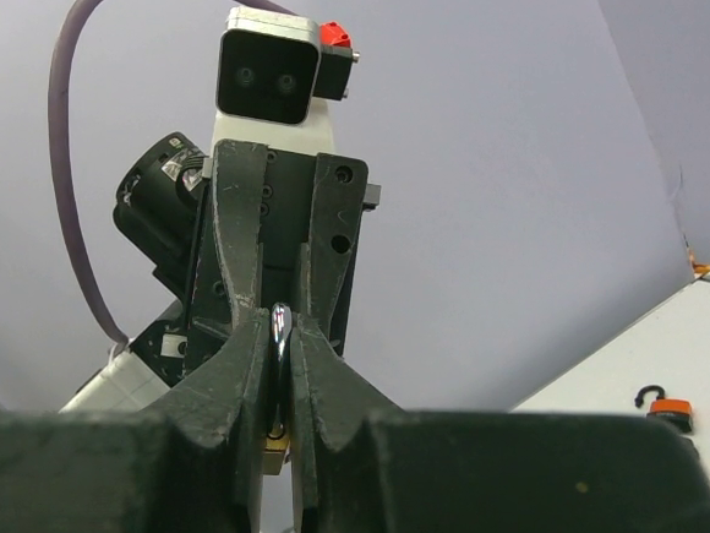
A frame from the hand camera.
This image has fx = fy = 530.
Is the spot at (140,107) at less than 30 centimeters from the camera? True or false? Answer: false
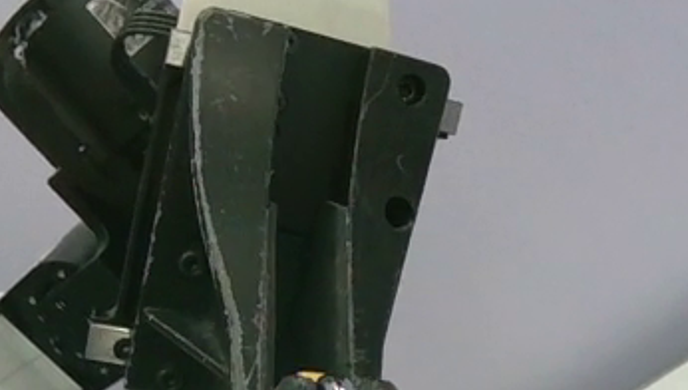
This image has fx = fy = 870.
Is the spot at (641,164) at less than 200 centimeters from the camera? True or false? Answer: true
